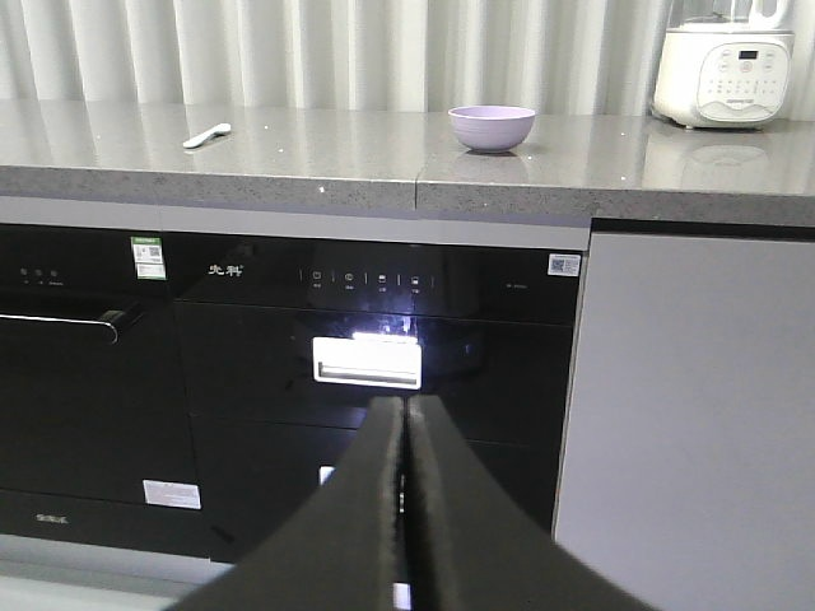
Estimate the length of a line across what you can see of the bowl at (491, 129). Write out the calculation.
Actual size ≈ 11.3 cm
Edges: (453, 129), (530, 129)
Apparent size = 530 − 453 = 77 px
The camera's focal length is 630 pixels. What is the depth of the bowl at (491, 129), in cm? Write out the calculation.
Distance = focal length × actual size ÷ apparent size = 630 × 11.3 ÷ 77 = 92.5 cm
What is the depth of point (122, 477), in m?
1.11
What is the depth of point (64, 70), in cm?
153.9
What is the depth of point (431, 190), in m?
0.81
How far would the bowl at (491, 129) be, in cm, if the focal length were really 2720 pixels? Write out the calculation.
Distance = focal length × actual size ÷ apparent size = 2720 × 11.3 ÷ 77 = 399.2 cm
